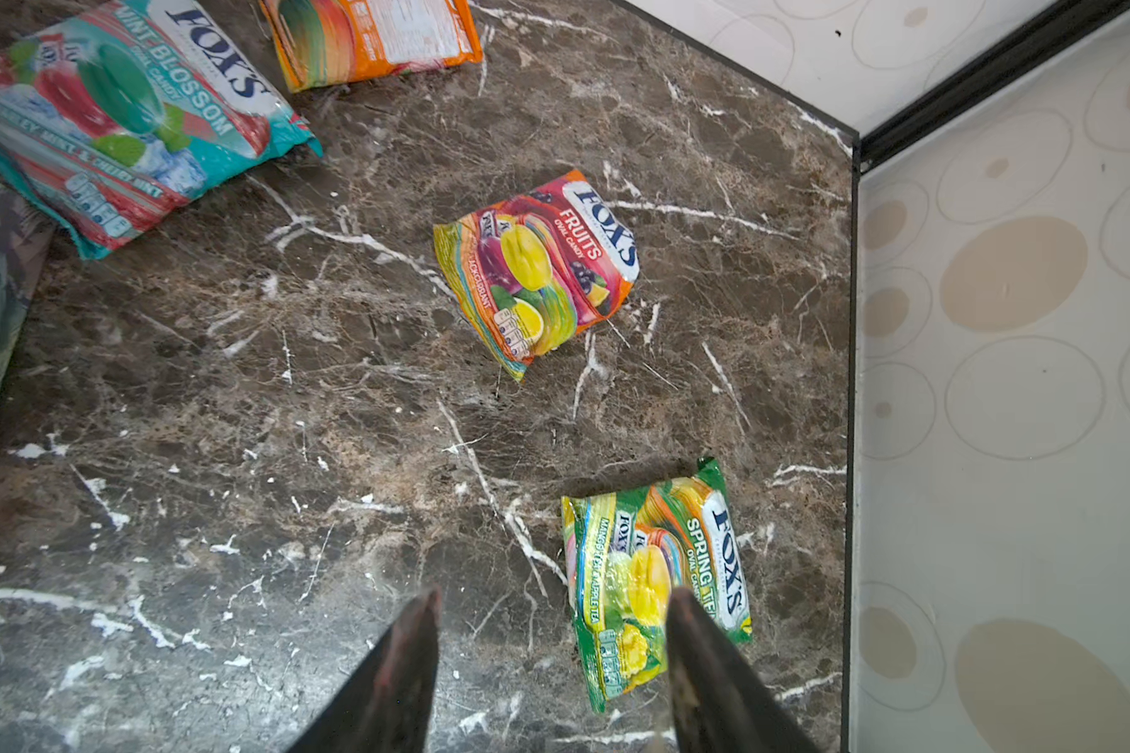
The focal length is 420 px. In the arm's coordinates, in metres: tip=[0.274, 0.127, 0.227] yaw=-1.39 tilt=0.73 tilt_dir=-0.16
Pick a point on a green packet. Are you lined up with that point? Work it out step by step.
Green packet: pixel (651, 538)
Where the gripper would land, going straight down: (461, 516)
Error right in the picture: about 0.132 m
Error up in the picture: about -0.016 m
Picture right, in the arm's axes = (cos(yaw), sin(yaw)) = (cos(-1.39), sin(-1.39)) = (0.180, -0.984)
Picture up, in the arm's axes = (-sin(yaw), cos(yaw)) = (0.984, 0.180)
Move = error right * picture right + error up * picture up = 0.132 * (0.180, -0.984) + (-0.016) * (0.984, 0.180) = (0.008, -0.133) m
Target = tip + move = (0.274, 0.127) + (0.008, -0.133) = (0.282, -0.006) m
Length of the move = sqrt(0.008^2 + (-0.133)^2) = 0.133 m
Lined up (within 0.02 m)? 0.133 >= 0.02, so no
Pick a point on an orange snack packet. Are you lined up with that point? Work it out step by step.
Orange snack packet: pixel (341, 40)
Where the gripper would land, going straight down: (461, 516)
Error right in the picture: about -0.101 m
Error up in the picture: about 0.315 m
Picture right, in the arm's axes = (cos(yaw), sin(yaw)) = (cos(-1.39), sin(-1.39)) = (0.180, -0.984)
Picture up, in the arm's axes = (-sin(yaw), cos(yaw)) = (0.984, 0.180)
Move = error right * picture right + error up * picture up = -0.101 * (0.180, -0.984) + 0.315 * (0.984, 0.180) = (0.292, 0.156) m
Target = tip + move = (0.274, 0.127) + (0.292, 0.156) = (0.566, 0.283) m
Length of the move = sqrt(0.292^2 + 0.156^2) = 0.331 m
Lined up (within 0.02 m)? 0.331 >= 0.02, so no
